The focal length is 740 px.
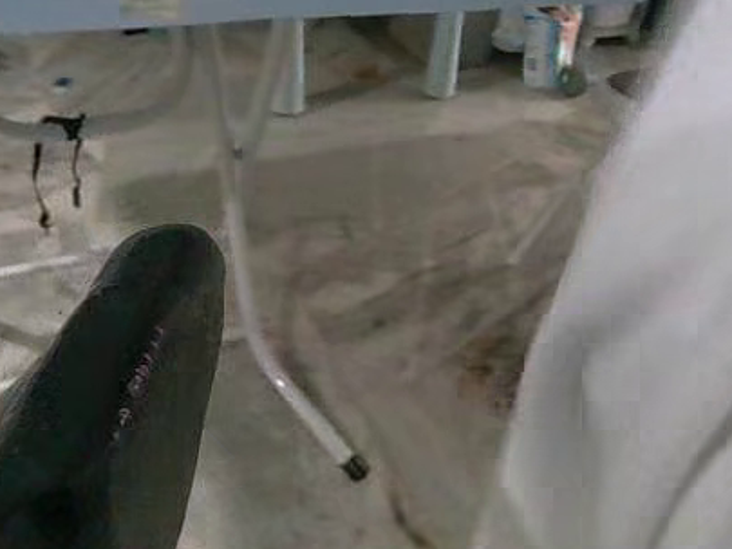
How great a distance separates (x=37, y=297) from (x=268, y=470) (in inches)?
18.11

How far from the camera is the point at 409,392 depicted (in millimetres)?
1042

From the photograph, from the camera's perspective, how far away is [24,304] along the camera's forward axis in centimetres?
108.8

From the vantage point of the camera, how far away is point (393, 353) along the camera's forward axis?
109.3 centimetres

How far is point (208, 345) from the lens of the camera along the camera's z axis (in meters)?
0.094

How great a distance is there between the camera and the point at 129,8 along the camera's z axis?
0.352m

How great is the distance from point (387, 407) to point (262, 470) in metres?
0.191

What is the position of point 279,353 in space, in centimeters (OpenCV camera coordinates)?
(-12.5, 11.2, 106.7)

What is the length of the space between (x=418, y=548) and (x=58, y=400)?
882mm

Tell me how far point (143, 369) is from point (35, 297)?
1.137 metres

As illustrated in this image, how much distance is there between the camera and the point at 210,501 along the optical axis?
897mm

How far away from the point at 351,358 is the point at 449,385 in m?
0.144

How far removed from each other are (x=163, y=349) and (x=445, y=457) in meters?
0.938

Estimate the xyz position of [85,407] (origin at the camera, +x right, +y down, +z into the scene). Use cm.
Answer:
(-2.4, 1.1, 6.4)

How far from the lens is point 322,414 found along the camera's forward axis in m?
0.999

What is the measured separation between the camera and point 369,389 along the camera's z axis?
3.408ft

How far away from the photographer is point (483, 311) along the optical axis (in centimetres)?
118.7

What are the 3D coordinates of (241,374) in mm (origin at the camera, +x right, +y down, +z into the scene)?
(-173, 138, 1033)
